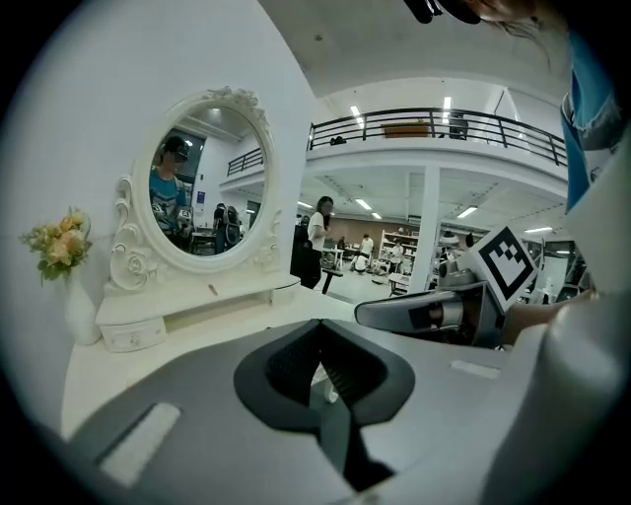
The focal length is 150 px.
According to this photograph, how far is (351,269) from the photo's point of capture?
5215 mm

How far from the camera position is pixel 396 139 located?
190.3 cm

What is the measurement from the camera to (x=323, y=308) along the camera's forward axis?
25.12 inches

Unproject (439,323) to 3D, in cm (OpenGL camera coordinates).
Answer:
(10.9, -6.5, -10.3)

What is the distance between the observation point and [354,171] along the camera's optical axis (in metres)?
2.684

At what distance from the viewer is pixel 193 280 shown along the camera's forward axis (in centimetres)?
41.8

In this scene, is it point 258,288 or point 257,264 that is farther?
point 257,264

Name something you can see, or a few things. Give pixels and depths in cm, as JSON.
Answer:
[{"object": "thin reddish stick", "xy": [210, 290], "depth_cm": 42.8}]

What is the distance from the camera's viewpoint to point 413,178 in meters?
2.440

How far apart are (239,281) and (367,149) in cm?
278.1

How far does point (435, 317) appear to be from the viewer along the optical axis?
105mm

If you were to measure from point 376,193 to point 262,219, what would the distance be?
4.157m

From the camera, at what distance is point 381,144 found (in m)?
2.081

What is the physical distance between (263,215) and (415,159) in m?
2.437

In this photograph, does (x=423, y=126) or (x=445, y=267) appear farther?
(x=423, y=126)

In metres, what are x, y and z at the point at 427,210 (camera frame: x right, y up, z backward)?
(1.590, 0.572, -1.830)

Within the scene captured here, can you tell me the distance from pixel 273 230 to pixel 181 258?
40.0 cm

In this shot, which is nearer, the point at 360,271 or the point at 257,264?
the point at 257,264
